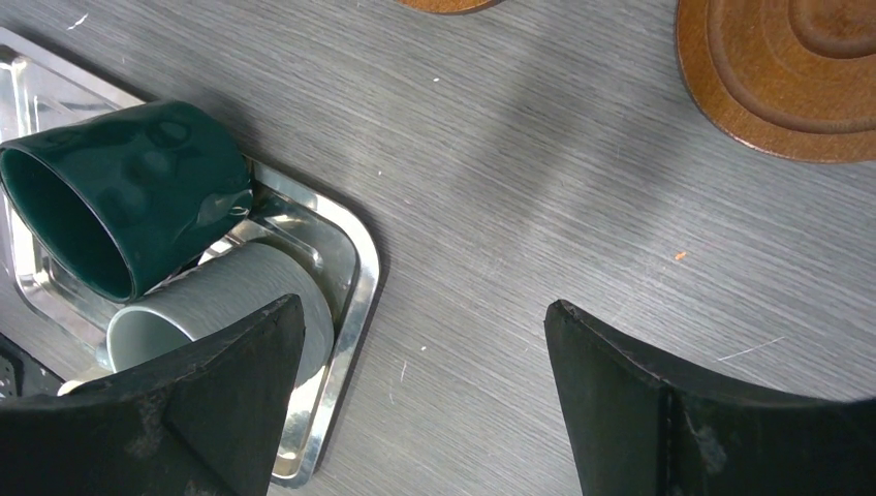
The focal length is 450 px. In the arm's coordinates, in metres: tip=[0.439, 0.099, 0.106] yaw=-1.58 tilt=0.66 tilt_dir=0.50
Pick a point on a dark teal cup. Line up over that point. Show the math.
Dark teal cup: at (126, 183)
Spot straight below the gripper: (489, 237)
Gap right in the picture ≈ -0.159 m
Gap up in the picture ≈ 0.031 m
Picture right, in the arm's axes = (cos(yaw), sin(yaw)) = (cos(-1.58), sin(-1.58)) = (-0.009, -1.000)
Picture up, in the arm's axes = (-sin(yaw), cos(yaw)) = (1.000, -0.009)
Move = gap right × picture right + gap up × picture up = -0.159 × (-0.009, -1.000) + 0.031 × (1.000, -0.009) = (0.032, 0.159) m
Target = tip + move = (0.439, 0.099) + (0.032, 0.159) = (0.471, 0.258) m
Length of the move = √(0.032² + 0.159²) = 0.162 m
Already lined up (within 0.02 m)? 0.162 ≥ 0.02, so no
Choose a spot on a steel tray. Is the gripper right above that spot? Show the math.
Steel tray: at (53, 95)
Spot straight below the gripper: (489, 237)
Gap right in the picture ≈ -0.328 m
Gap up in the picture ≈ 0.074 m
Picture right, in the arm's axes = (cos(yaw), sin(yaw)) = (cos(-1.58), sin(-1.58)) = (-0.009, -1.000)
Picture up, in the arm's axes = (-sin(yaw), cos(yaw)) = (1.000, -0.009)
Move = gap right × picture right + gap up × picture up = -0.328 × (-0.009, -1.000) + 0.074 × (1.000, -0.009) = (0.077, 0.327) m
Target = tip + move = (0.439, 0.099) + (0.077, 0.327) = (0.516, 0.426) m
Length of the move = √(0.077² + 0.327²) = 0.336 m
Lined up (within 0.02 m)? 0.336 ≥ 0.02, so no
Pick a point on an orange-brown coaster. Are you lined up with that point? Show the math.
Orange-brown coaster: at (777, 56)
Spot straight below the gripper: (489, 237)
Gap right in the picture ≈ 0.105 m
Gap up in the picture ≈ 0.081 m
Picture right, in the arm's axes = (cos(yaw), sin(yaw)) = (cos(-1.58), sin(-1.58)) = (-0.009, -1.000)
Picture up, in the arm's axes = (-sin(yaw), cos(yaw)) = (1.000, -0.009)
Move = gap right × picture right + gap up × picture up = 0.105 × (-0.009, -1.000) + 0.081 × (1.000, -0.009) = (0.080, -0.106) m
Target = tip + move = (0.439, 0.099) + (0.080, -0.106) = (0.519, -0.007) m
Length of the move = √(0.080² + (-0.106)²) = 0.133 m
Lined up (within 0.02 m)? 0.133 ≥ 0.02, so no
